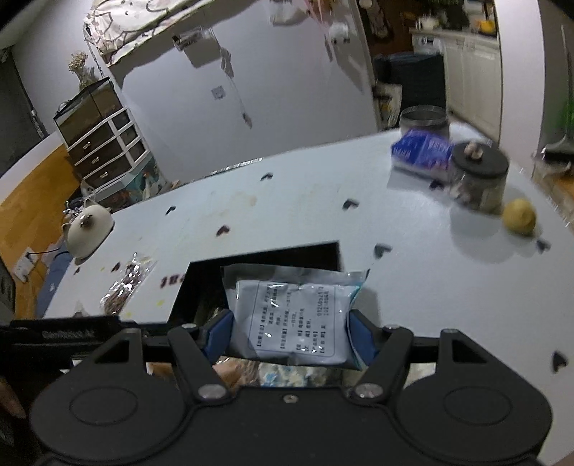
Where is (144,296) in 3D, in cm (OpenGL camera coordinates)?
(-27.2, -8.7, -43.0)

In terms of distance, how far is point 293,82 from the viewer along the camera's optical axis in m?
1.016

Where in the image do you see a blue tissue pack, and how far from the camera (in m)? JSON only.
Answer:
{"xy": [421, 152], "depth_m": 0.404}

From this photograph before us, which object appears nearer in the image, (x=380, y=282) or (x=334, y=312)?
(x=334, y=312)

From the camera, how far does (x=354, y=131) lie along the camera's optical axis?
1173 mm

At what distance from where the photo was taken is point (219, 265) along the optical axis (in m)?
0.337

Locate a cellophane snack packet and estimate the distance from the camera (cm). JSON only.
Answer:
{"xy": [125, 286], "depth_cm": 46.6}

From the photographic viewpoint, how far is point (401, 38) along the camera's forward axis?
7.131 ft

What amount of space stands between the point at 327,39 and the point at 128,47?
89.1 cm

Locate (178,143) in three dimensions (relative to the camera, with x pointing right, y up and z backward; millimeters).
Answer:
(-591, 548, -1211)

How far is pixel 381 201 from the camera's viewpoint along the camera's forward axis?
42.1 centimetres

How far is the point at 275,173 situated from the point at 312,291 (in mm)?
485

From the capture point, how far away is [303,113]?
1120mm

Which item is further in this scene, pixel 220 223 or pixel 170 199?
pixel 170 199

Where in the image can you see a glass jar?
(479, 175)

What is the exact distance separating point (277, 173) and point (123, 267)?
0.416 m

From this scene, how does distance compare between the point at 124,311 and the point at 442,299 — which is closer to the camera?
the point at 442,299

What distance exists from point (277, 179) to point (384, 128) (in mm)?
931

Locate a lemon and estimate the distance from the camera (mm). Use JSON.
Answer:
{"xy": [518, 217], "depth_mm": 274}

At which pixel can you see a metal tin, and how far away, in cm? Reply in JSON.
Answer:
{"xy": [425, 120], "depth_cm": 47.5}

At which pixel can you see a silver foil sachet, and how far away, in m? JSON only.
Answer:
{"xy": [294, 315], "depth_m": 0.133}

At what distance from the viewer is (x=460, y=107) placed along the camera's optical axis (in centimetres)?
185.4

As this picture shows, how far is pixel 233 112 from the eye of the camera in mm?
1114
